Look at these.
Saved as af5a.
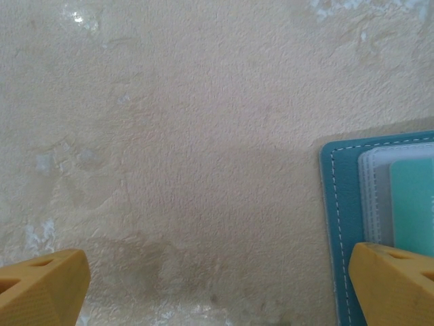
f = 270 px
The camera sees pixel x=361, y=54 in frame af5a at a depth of 10cm.
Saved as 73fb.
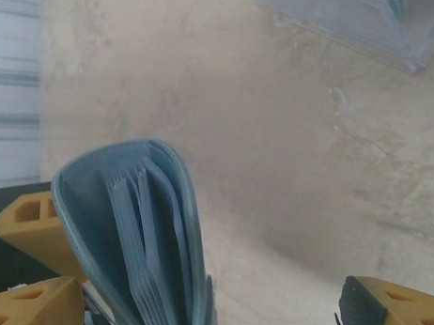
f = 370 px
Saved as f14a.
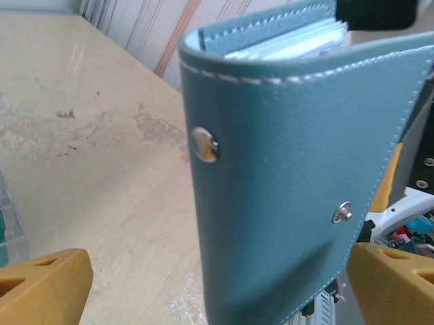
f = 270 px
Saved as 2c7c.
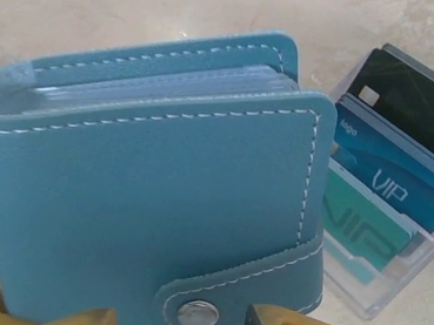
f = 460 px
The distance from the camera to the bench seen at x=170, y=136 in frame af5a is 11cm.
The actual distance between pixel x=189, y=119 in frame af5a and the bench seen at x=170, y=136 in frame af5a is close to 1cm.
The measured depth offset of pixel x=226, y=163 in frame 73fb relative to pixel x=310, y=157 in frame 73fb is 5cm.
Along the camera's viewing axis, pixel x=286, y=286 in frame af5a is 10cm out.
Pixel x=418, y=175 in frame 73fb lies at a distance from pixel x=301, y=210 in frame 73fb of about 6cm.
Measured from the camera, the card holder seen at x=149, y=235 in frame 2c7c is 9cm away.
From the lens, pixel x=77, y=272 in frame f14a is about 9cm away.
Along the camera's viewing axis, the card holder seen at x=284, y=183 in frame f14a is 5cm out.
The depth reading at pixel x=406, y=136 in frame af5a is 9cm.
